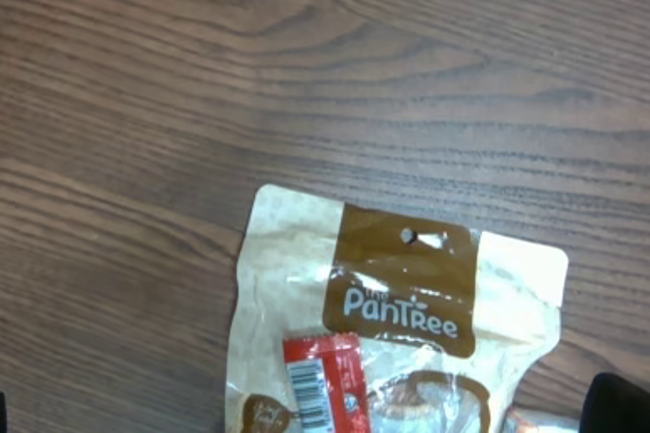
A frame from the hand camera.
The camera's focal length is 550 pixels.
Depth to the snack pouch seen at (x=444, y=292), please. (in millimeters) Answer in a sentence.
Relative to the camera, the snack pouch seen at (x=444, y=292) sits at a depth of 257 millimetres.
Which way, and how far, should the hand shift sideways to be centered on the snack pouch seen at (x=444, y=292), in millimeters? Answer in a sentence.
With respect to the gripper tips, the lateral displacement of the snack pouch seen at (x=444, y=292) is 76 millimetres right.
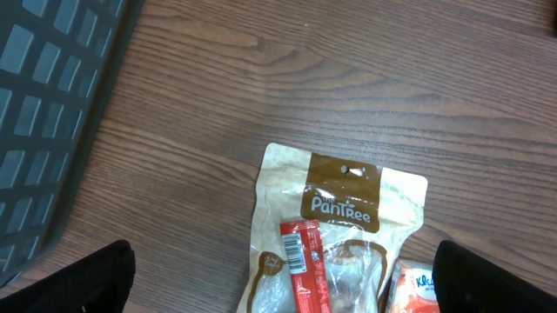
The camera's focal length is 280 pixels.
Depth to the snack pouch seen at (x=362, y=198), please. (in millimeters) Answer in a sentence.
Relative to the camera, the snack pouch seen at (x=362, y=198) sits at a depth of 257 millimetres.
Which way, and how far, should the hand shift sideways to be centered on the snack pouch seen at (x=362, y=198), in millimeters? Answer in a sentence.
With respect to the gripper tips, the lateral displacement of the snack pouch seen at (x=362, y=198) is 76 millimetres right.
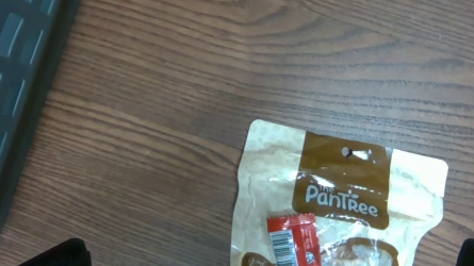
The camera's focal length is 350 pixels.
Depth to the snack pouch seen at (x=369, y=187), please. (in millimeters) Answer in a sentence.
Relative to the camera, the snack pouch seen at (x=369, y=187) sits at a depth of 257 millimetres.
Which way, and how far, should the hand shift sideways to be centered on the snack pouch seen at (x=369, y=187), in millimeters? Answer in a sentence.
With respect to the gripper tips, the lateral displacement of the snack pouch seen at (x=369, y=187) is 76 millimetres right.
